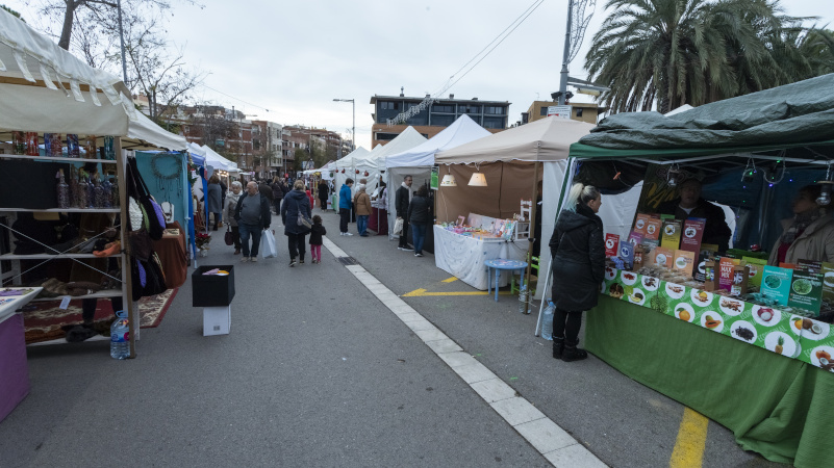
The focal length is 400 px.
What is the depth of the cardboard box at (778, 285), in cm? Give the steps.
Edge pixels: (786, 268), (780, 304)
True span ≈ 26.7 cm
Span in pixels = √((786 − 780)² + (304 − 268)²) = 36 px
Distance = focal length × true span / span in pixels = 400 × 26.7 / 36 = 296.7 cm
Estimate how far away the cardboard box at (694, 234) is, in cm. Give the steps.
Edge pixels: (702, 218), (695, 255)
True span ≈ 36.4 cm
Span in pixels = √((702 − 695)² + (255 − 218)²) = 38 px
Distance = focal length × true span / span in pixels = 400 × 36.4 / 38 = 383.2 cm
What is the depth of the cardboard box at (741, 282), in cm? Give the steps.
Edge pixels: (742, 265), (738, 297)
True span ≈ 24.8 cm
Span in pixels = √((742 − 738)² + (297 − 265)²) = 32 px
Distance = focal length × true span / span in pixels = 400 × 24.8 / 32 = 310.0 cm
